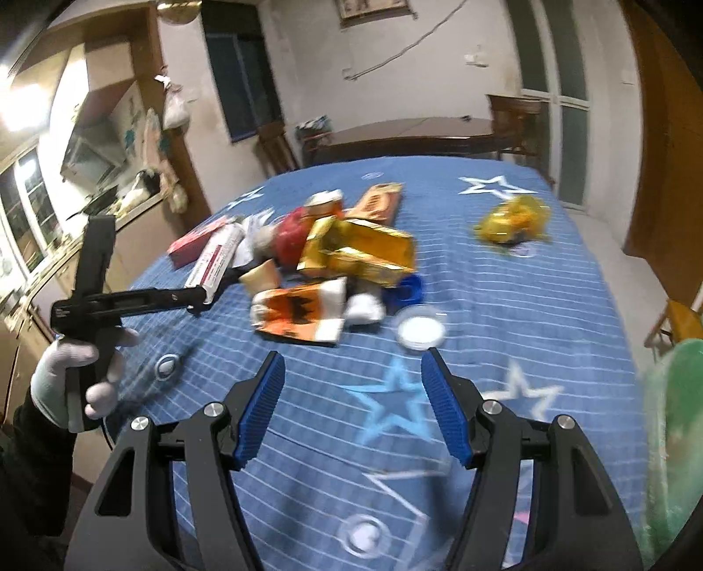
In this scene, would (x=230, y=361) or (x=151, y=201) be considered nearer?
(x=230, y=361)

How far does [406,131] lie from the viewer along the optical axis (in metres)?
1.095

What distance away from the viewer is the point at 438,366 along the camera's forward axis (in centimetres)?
9.6

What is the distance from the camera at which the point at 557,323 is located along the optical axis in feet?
0.586

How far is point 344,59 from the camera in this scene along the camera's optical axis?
1.613 meters

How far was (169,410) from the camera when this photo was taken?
0.590 feet

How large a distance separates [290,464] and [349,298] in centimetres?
14.1

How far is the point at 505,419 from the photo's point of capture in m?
0.063

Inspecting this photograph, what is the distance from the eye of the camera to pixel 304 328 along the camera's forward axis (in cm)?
22.5

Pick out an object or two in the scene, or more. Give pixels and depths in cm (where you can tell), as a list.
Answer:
- blue cap (406, 289): 23.5 cm
- yellow crumpled bag (514, 224): 25.9 cm
- green-lined trash bin (672, 439)
- white lid (419, 331): 20.7 cm
- orange-and-white wrapper (303, 314): 22.9 cm
- toothpaste box (215, 261): 30.3 cm

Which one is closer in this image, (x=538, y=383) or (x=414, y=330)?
(x=538, y=383)

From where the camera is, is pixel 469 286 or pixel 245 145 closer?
pixel 469 286

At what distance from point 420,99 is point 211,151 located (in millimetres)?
1557

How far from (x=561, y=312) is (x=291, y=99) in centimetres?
259.0

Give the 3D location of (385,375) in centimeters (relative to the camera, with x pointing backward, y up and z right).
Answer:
(-18.3, -6.0, 2.1)

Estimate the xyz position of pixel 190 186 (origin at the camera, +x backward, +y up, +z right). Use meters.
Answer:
(-1.273, 0.600, -0.961)

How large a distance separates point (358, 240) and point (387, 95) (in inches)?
84.39

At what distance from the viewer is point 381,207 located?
347 millimetres
